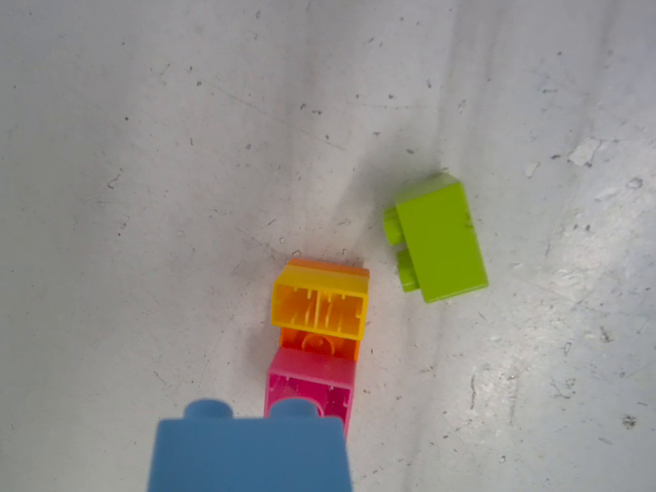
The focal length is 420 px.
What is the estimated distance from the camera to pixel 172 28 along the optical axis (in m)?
0.153

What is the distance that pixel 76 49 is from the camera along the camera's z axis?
0.514 ft

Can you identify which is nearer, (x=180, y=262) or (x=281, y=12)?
(x=281, y=12)

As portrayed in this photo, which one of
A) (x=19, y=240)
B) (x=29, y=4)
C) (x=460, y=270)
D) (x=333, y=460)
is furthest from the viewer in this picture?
(x=19, y=240)

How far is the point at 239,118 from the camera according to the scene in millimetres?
158

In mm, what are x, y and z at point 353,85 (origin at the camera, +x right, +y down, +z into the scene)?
(7, -51, 153)

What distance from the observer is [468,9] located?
146mm

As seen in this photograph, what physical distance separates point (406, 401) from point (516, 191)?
0.084 metres

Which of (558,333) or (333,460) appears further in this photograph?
(558,333)

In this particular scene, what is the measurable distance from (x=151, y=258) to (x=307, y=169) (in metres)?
0.075

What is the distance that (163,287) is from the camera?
17.5 centimetres

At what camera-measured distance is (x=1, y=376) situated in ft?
0.639

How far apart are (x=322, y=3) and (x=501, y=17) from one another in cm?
5.5

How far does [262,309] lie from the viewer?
0.569 ft

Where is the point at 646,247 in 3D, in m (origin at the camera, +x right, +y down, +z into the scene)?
(0.101, 0.002, 0.158)

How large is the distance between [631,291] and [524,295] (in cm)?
3.2

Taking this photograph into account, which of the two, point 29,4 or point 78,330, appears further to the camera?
point 78,330

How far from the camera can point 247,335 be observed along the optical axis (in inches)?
6.96

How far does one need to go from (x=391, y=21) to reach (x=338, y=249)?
0.237ft

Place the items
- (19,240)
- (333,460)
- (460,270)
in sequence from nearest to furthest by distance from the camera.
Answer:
(333,460), (460,270), (19,240)

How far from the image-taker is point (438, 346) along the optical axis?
171 millimetres

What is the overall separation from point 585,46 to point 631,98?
0.80 inches

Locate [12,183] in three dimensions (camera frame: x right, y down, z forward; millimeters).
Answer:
(-140, -27, 170)
